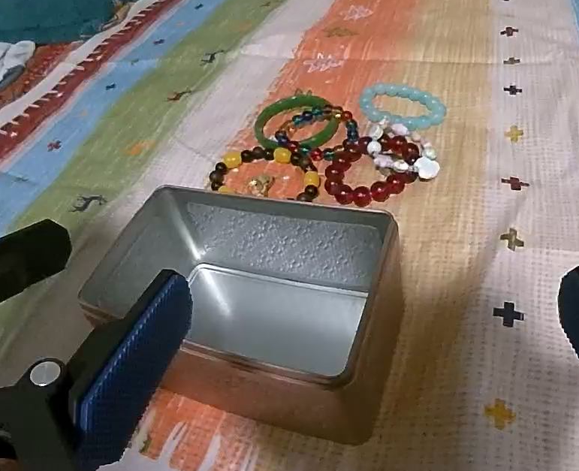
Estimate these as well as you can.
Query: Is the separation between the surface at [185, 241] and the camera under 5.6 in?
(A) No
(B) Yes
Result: A
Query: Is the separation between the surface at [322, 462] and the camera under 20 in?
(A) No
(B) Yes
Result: B
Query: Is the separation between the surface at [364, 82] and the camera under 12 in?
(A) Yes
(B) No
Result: B
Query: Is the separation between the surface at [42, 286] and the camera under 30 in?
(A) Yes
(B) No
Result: A
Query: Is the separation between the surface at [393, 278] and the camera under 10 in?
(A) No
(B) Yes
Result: B
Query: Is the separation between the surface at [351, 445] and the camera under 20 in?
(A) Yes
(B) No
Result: A
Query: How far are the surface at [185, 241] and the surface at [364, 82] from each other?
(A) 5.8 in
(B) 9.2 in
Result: B
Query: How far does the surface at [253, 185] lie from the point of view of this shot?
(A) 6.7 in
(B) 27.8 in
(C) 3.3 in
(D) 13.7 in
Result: D
